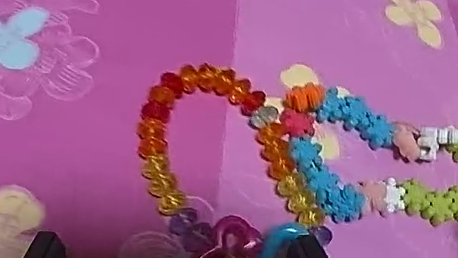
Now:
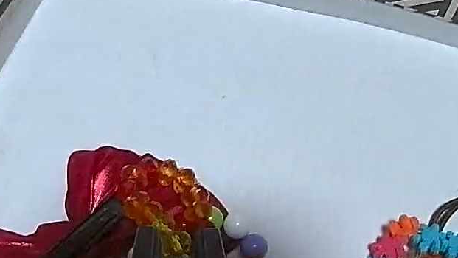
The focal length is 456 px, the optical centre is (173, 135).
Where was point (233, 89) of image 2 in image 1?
out of view
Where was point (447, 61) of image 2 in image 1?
out of view
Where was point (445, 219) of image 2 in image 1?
out of view
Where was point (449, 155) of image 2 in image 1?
out of view
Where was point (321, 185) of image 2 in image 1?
out of view
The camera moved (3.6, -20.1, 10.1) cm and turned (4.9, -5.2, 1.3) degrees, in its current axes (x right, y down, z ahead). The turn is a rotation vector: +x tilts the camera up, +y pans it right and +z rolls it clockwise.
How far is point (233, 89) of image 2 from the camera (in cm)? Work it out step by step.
Match in image 1: out of view, so can't triangulate
Depth by eye ~ 20.1 cm
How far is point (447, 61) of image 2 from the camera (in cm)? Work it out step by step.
Match in image 1: out of view, so can't triangulate
Depth by eye ~ 21.2 cm
